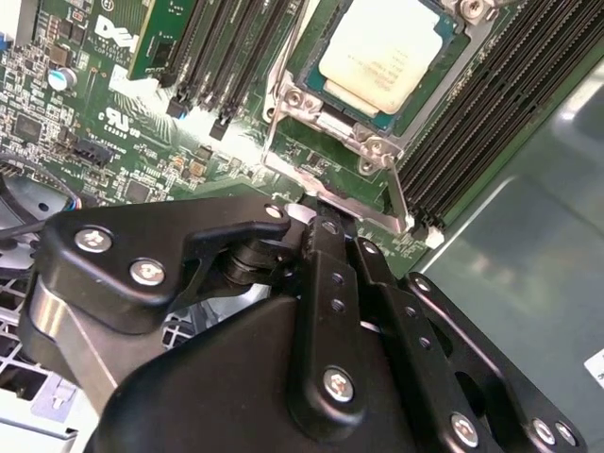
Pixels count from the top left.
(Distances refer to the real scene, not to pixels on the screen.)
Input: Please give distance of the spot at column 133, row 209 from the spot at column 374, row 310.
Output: roughly 2.6 inches
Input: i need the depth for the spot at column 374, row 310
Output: roughly 3.9 inches
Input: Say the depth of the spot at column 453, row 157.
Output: roughly 7.5 inches
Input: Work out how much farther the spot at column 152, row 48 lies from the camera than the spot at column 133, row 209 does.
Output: roughly 2.3 inches
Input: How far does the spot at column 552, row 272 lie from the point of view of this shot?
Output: roughly 5.9 inches
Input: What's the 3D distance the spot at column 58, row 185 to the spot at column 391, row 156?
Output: roughly 7.0 inches
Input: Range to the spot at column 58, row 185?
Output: roughly 7.9 inches
